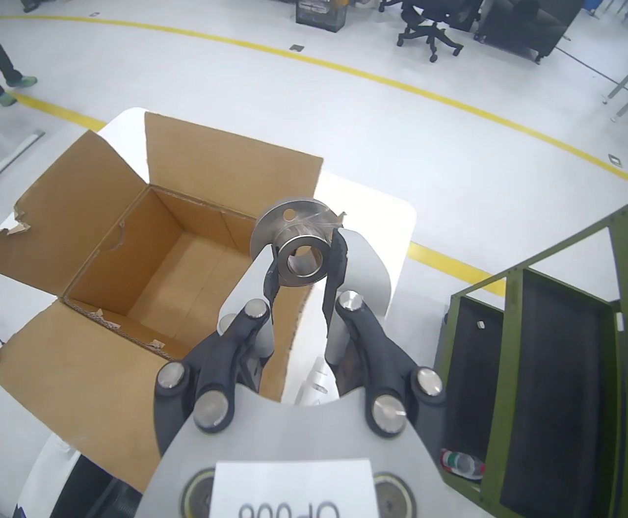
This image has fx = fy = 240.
Given the metal flanged bushing near 289,222 and the box near 73,354, the farther one from the lens is the box.
The camera is separated from the spot at 56,91 by 1.635 m.
From the viewpoint of this photo, the spot at 368,159 is 1.368 m away.
The camera is separated from the spot at 45,284 by 0.313 m.
From where the picture was taken, the spot at 165,189 is about 0.410 m away.
The depth of the spot at 514,129 is 1.490 m.
